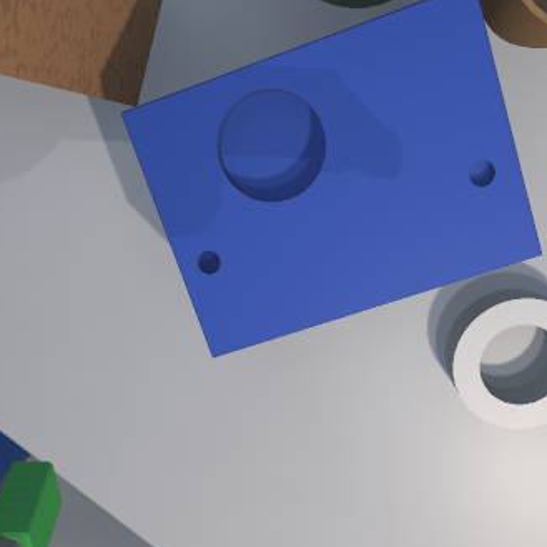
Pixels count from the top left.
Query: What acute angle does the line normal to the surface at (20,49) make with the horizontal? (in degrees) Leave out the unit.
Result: 0
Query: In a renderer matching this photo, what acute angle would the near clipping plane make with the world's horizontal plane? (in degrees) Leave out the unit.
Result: 10
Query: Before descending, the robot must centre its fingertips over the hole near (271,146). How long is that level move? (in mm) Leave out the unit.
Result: 56
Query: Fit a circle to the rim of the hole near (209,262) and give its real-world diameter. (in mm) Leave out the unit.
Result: 7
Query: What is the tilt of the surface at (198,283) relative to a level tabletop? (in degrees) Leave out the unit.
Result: 0
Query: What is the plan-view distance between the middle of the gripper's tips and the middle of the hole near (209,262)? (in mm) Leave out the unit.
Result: 42
